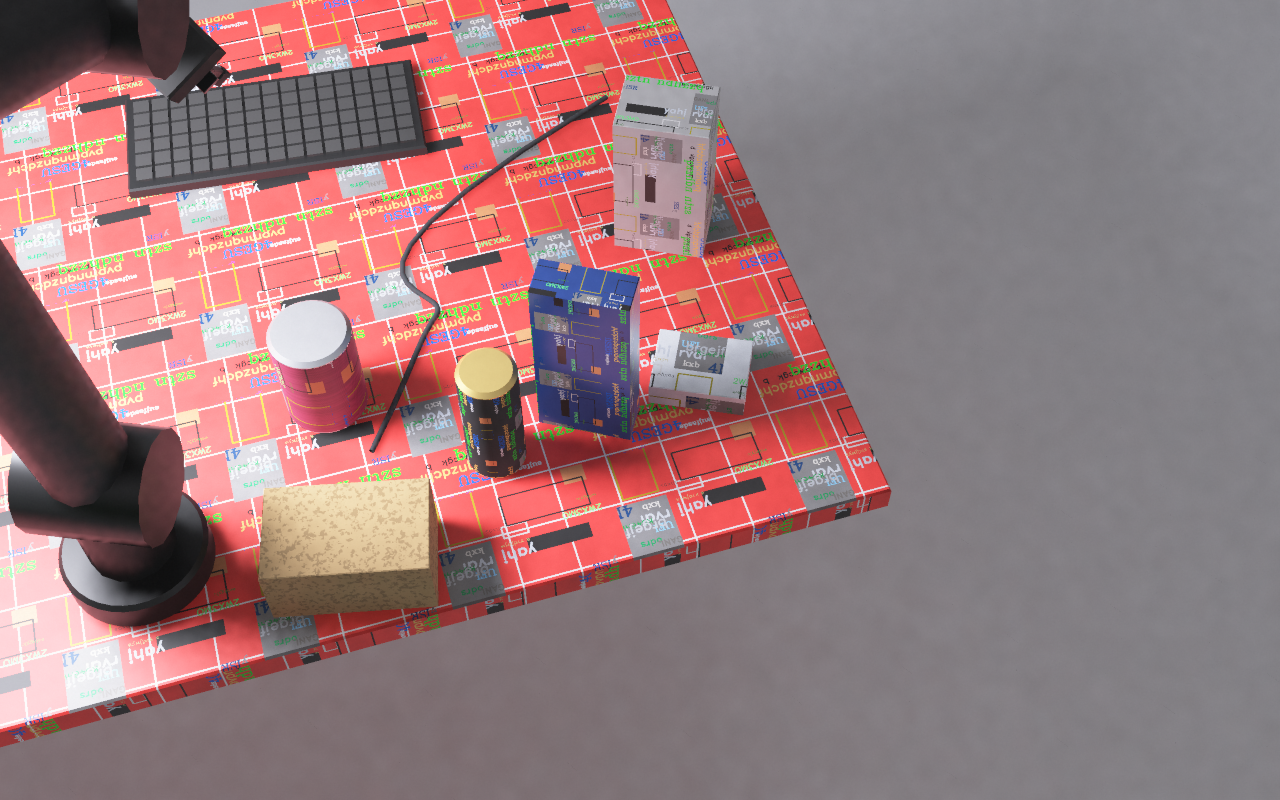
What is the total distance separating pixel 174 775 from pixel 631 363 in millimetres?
1236

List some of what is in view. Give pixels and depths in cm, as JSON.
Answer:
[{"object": "box", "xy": [664, 164], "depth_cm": 146.9}]

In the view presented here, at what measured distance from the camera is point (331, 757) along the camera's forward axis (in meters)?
2.266

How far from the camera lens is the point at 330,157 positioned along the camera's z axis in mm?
1625

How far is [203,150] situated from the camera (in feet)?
5.335

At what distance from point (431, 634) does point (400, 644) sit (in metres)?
0.048

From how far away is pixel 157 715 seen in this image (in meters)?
2.300

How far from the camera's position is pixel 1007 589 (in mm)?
2418

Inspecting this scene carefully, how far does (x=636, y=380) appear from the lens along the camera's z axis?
141.5cm

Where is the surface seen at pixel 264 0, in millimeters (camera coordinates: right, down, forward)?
(-737, -784, 3135)

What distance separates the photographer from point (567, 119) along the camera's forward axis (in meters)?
1.668

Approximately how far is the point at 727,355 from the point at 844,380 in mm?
1188

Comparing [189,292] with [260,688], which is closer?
[189,292]

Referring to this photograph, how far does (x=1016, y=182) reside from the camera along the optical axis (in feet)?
9.435

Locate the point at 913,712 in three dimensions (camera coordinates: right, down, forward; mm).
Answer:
(395, 452, 2307)

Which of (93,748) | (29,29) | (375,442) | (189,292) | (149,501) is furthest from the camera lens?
(93,748)

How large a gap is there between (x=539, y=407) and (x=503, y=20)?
0.533 metres

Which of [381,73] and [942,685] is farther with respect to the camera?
[942,685]
